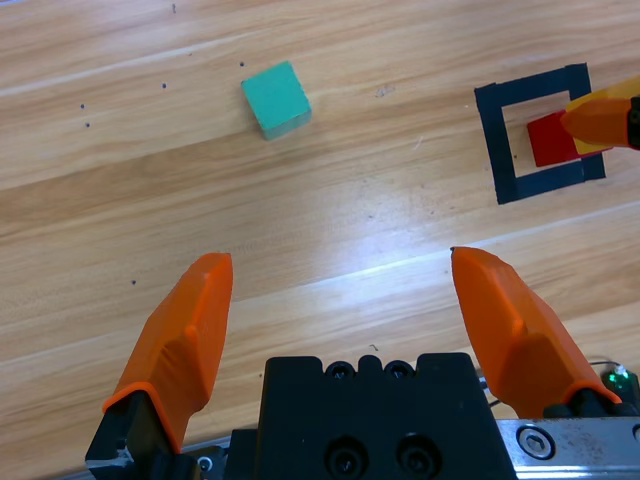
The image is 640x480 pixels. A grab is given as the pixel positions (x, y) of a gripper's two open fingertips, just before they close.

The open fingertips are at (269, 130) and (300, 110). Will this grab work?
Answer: No

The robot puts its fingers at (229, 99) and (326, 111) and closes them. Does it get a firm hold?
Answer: Yes

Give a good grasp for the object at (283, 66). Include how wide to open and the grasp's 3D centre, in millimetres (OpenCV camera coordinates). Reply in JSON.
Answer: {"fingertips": [[243, 123], [312, 90]], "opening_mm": 62, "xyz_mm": [-33, -111, 320]}

